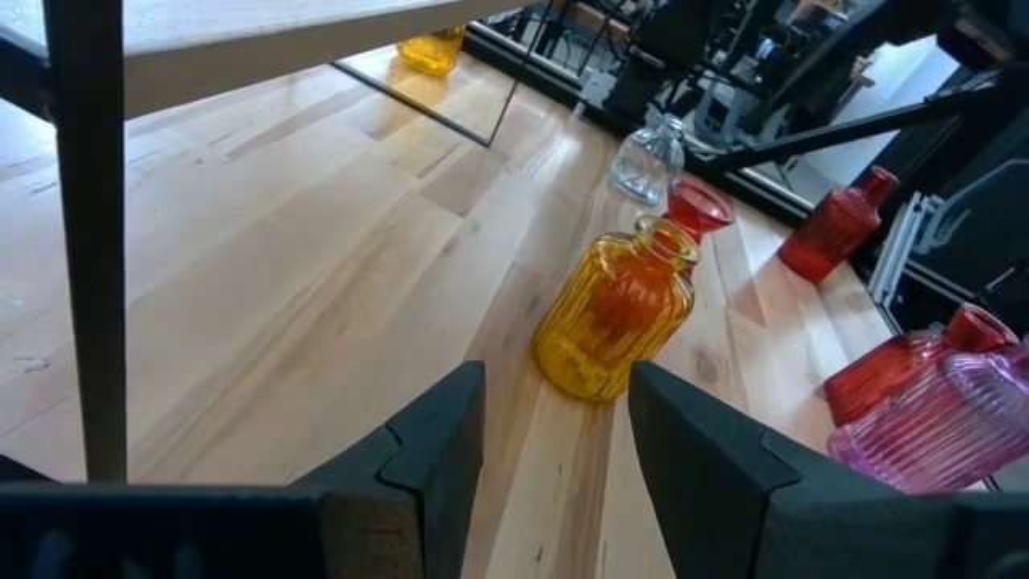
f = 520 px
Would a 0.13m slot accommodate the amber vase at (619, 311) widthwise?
yes
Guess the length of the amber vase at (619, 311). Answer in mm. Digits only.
104
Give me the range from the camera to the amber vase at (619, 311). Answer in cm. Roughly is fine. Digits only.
25
